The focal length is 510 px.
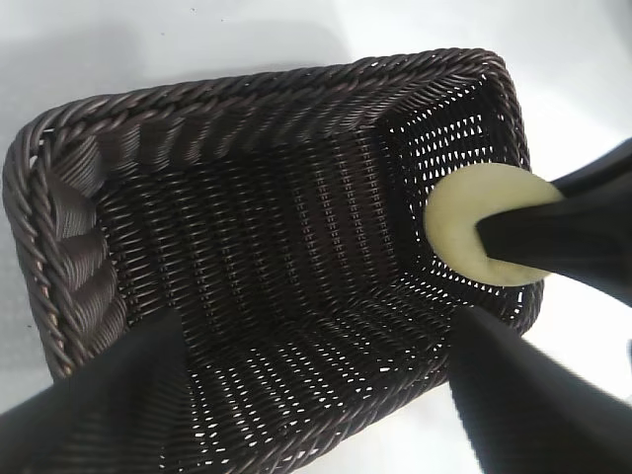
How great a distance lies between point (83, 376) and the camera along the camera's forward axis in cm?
8.4

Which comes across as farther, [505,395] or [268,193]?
[268,193]

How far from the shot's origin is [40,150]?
20.0 cm

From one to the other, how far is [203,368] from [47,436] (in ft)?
0.847

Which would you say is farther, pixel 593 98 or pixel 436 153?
pixel 593 98

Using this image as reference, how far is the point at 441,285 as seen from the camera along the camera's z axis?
1.225ft

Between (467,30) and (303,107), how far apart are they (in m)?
0.255

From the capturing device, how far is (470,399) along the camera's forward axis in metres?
0.105

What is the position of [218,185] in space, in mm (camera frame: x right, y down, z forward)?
(-67, -25, 332)

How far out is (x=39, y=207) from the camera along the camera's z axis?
20.0cm

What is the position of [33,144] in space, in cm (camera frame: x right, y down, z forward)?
(-11.1, -3.1, 19.8)

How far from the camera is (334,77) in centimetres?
26.1

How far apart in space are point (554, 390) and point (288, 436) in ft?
0.659

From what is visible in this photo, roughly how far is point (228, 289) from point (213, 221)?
4.6 centimetres

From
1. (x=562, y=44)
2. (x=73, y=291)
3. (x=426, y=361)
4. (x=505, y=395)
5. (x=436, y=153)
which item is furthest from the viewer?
(x=562, y=44)

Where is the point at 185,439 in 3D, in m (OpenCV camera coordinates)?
(-0.070, 0.110, 0.261)

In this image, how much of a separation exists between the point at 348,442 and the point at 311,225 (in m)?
0.181

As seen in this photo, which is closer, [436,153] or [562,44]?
[436,153]

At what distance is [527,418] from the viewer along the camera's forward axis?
3.22 inches

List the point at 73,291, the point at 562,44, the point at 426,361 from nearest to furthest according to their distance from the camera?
1. the point at 73,291
2. the point at 426,361
3. the point at 562,44

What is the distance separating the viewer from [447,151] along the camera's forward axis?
1.169 ft

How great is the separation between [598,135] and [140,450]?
58.4cm

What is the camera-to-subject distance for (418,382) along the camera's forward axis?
290mm
